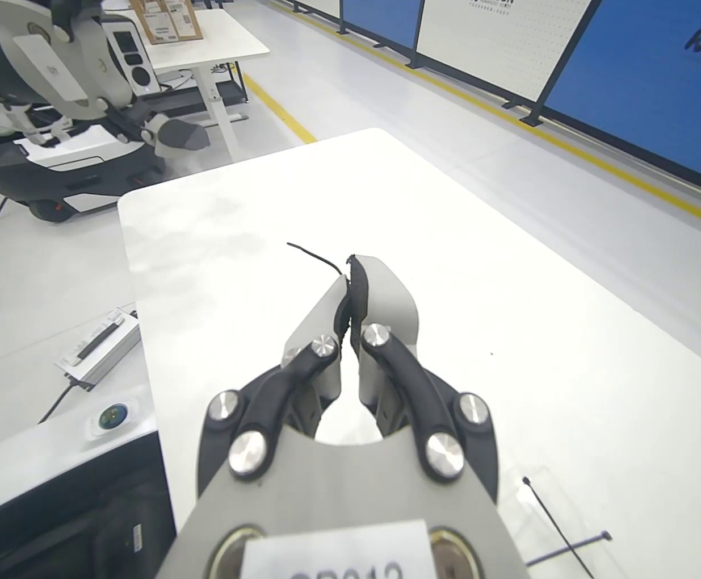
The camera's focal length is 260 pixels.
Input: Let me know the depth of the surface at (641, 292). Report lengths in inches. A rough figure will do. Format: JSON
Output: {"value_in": 40}
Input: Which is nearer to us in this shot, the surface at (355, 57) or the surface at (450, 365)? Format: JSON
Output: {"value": "surface at (450, 365)"}
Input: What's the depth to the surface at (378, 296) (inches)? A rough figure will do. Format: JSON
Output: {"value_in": 4}
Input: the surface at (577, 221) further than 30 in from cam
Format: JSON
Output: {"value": true}
